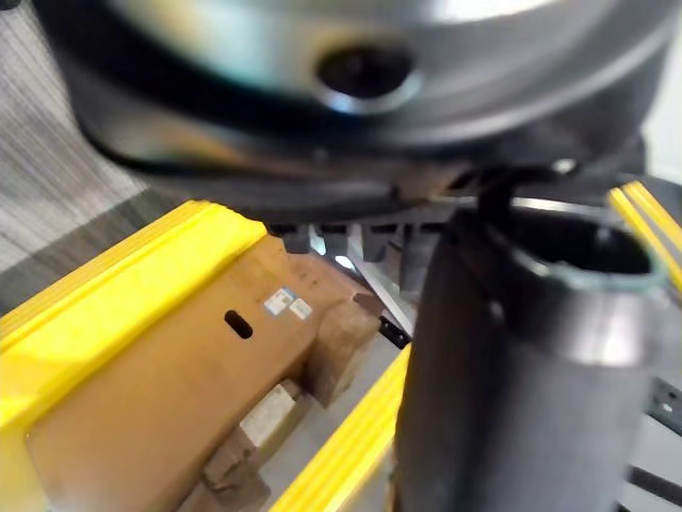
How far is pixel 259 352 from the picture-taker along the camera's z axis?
1.980 feet

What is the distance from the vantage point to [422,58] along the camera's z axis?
4.2cm

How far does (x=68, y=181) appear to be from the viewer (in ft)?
2.137

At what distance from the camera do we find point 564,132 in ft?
0.149

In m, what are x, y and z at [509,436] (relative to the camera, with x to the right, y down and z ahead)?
(0.021, 0.022, 0.044)

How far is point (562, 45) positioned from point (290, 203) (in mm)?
50

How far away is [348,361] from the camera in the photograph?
1.986 ft

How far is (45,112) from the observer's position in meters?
0.561

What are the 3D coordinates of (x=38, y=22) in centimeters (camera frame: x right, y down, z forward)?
(-4.2, -3.4, 4.0)

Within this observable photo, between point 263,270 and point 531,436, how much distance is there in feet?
2.230

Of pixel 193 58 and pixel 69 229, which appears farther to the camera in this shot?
pixel 69 229

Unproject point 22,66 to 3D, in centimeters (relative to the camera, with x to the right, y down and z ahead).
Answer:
(-54.5, -34.4, 50.2)

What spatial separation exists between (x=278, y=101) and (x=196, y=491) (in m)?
0.676

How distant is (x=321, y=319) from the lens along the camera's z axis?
24.48 inches

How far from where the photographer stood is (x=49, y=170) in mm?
615

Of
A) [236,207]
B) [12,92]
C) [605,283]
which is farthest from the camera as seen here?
[12,92]

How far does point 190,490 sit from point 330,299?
39.6cm

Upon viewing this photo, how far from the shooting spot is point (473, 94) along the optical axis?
4.2cm

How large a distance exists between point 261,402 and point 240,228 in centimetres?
33.0

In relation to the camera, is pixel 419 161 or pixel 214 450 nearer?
pixel 419 161

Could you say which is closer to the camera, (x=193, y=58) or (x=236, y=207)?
(x=193, y=58)

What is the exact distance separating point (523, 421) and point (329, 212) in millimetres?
54

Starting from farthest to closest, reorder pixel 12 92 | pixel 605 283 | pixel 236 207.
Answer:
1. pixel 12 92
2. pixel 236 207
3. pixel 605 283
